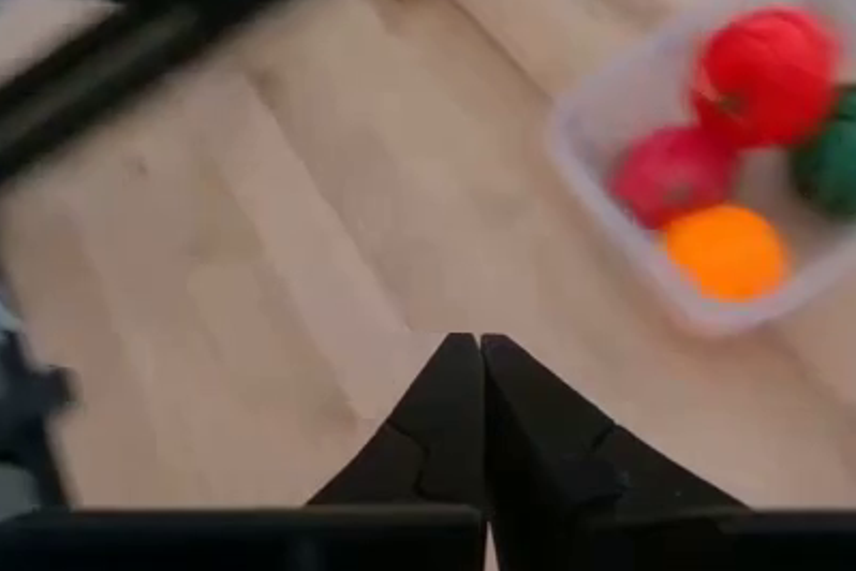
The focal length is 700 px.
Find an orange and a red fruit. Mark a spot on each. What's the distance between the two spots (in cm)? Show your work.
Orange: pixel (724, 245), depth ~ 28.2 cm
Red fruit: pixel (672, 181), depth ~ 30.6 cm
Gap across the image ~ 3.1 cm
Depth gap = 30.6 - 28.2 = 2.4 cm
Straight-line distance = sqrt(gap across the image**2 + depth gap**2) = sqrt(3.1**2 + 2.4**2) = 3.9 cm
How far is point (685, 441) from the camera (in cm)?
30.4
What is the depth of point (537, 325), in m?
0.342
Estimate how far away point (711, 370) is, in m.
0.314
